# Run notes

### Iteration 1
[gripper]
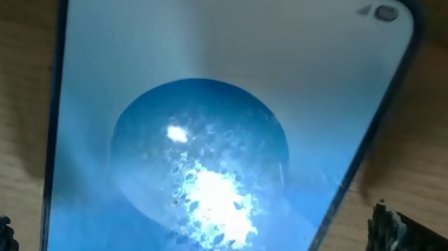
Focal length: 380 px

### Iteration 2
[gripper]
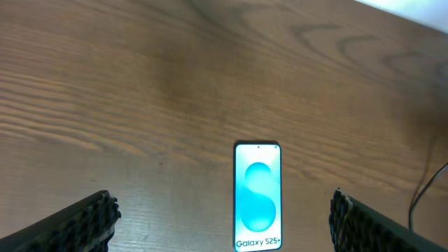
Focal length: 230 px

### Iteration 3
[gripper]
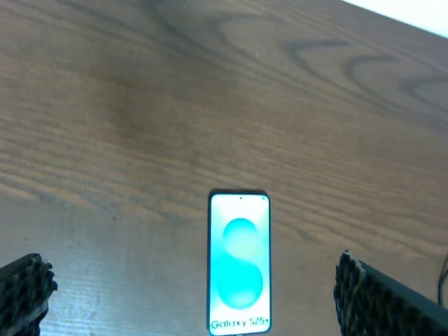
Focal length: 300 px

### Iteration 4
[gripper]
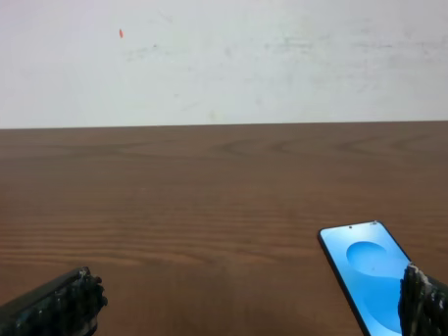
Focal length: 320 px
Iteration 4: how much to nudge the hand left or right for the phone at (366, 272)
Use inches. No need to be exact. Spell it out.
Right: four inches
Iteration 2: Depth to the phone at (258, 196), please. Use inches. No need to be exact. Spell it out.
Thirteen inches
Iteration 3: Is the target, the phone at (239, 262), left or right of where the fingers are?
Right
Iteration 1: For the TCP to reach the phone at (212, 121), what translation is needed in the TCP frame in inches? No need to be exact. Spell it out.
Right: zero inches; up: one inch; forward: zero inches
